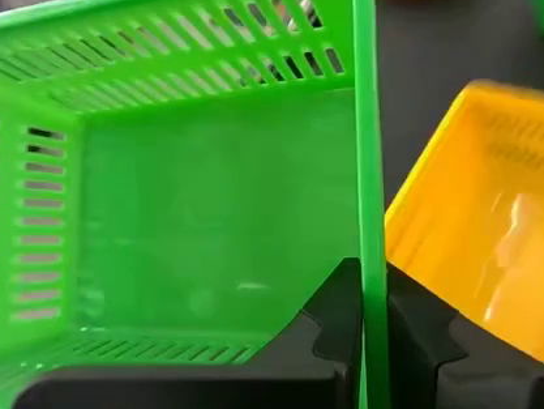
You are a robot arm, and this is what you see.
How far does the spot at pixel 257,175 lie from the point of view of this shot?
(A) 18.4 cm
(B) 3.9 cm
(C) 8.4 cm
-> A
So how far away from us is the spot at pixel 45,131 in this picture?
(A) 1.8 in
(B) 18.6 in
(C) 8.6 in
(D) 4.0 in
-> C
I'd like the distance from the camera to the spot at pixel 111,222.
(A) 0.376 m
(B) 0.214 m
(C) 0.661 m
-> B
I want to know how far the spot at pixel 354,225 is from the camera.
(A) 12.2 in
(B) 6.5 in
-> B
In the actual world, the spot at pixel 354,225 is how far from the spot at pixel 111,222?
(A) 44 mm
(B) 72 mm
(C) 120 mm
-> C
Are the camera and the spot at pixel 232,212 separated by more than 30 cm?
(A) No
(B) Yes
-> A
